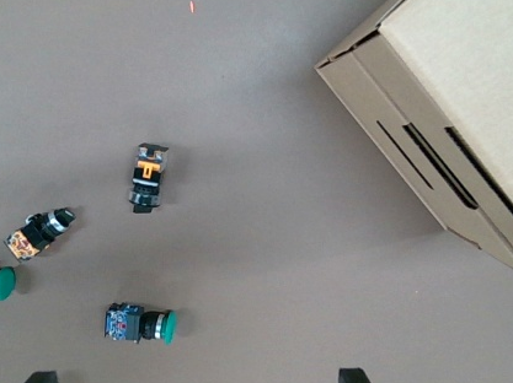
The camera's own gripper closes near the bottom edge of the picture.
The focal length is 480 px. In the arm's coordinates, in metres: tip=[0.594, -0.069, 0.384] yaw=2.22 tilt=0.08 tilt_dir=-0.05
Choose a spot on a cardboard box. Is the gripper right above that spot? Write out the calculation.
Cardboard box: at (498, 92)
Going straight down, the gripper lands at: (235, 195)
Gap right in the picture: about 0.162 m
Gap up in the picture: about 0.103 m
Picture right, in the arm's axes = (cos(yaw), sin(yaw)) = (cos(2.22), sin(2.22)) = (-0.605, 0.797)
Picture up, in the arm's axes = (-sin(yaw), cos(yaw)) = (-0.797, -0.605)
Move = gap right * picture right + gap up * picture up = 0.162 * (-0.605, 0.797) + 0.103 * (-0.797, -0.605) = (-0.180, 0.067) m
Goal = tip + move = (0.594, -0.069) + (-0.180, 0.067) = (0.414, -0.002) m
Distance to move = sqrt((-0.180)^2 + 0.067^2) = 0.192 m
Lined up (within 0.02 m)? 0.192 >= 0.02, so no
